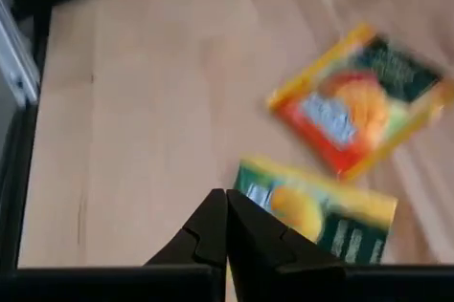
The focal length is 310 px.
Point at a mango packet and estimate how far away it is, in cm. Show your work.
Pixel: (368, 95)
Opposite edges: (308, 141), (414, 58)
Apparent span = sqrt((414 - 308)^2 + (141 - 58)^2) = 135 px
Physical span ≈ 7.4 cm
Distance = focal length * physical span / apparent span = 310 * 7.4 / 135 = 17.0 cm
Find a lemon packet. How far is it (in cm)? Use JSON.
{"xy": [340, 215], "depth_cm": 14.8}
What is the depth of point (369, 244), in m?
0.140
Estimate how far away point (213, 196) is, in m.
0.098
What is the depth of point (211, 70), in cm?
21.4
